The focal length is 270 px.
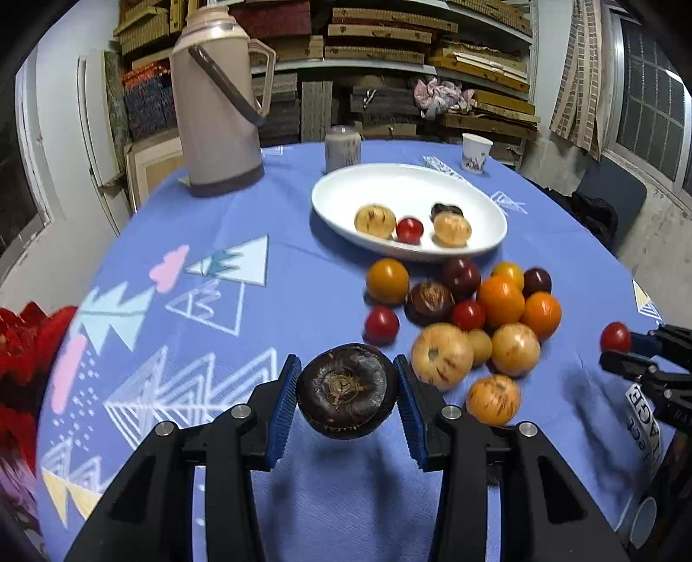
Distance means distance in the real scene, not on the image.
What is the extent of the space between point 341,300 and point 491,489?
0.199m

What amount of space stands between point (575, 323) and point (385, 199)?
309 mm

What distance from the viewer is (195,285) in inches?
10.05

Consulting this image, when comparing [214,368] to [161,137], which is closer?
[214,368]

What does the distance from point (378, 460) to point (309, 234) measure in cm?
25.7

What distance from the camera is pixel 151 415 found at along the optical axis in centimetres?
15.1

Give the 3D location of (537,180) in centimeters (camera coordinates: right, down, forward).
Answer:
(132.3, -78.8, 137.2)

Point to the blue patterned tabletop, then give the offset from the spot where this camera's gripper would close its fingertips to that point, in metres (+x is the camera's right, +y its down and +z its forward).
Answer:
[303, 268], offset (-0.045, -0.062, 0.143)

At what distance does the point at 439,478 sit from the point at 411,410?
0.100 metres

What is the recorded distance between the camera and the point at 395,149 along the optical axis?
23.56 inches

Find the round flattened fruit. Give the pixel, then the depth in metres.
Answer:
(346,389), 0.100 metres

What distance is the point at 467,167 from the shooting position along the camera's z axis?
519 millimetres

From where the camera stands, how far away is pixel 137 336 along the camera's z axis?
203 millimetres

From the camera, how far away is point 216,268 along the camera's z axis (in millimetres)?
273

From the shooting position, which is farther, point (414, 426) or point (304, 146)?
point (304, 146)

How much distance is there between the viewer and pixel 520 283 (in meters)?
0.219

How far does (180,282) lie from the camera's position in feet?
0.847

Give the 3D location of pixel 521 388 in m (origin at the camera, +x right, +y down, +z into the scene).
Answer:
(0.142, 0.077, 0.173)
